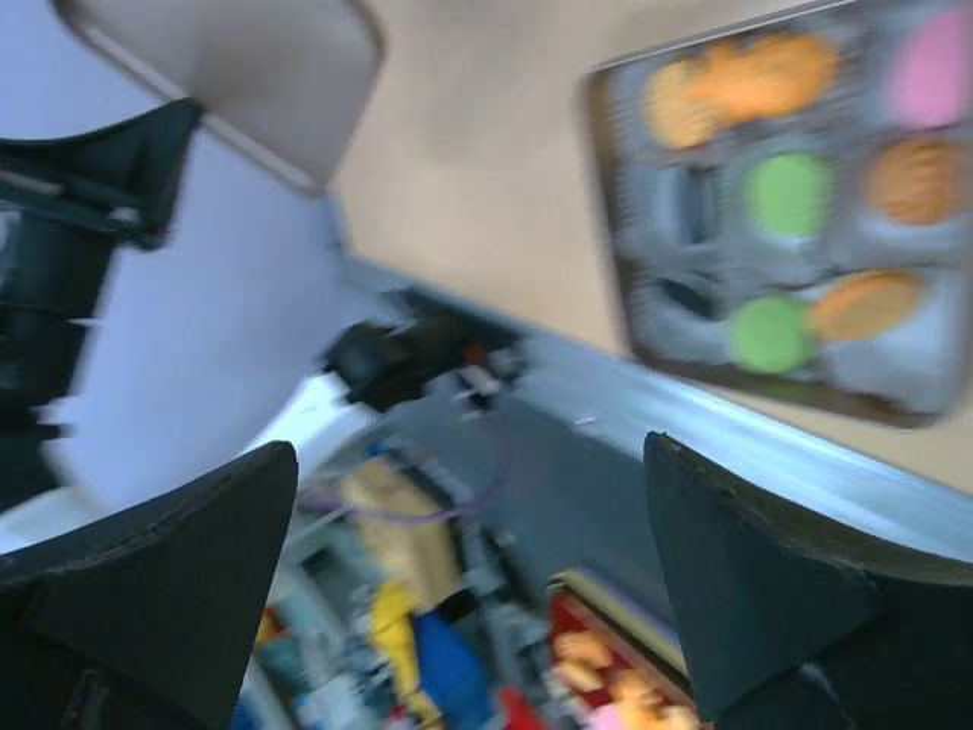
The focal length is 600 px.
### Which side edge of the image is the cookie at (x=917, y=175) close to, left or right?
Right.

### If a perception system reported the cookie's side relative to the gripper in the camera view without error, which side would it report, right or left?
Right.

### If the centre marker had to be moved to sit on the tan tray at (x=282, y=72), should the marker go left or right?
Left.

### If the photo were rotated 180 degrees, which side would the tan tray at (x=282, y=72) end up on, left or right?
Right.

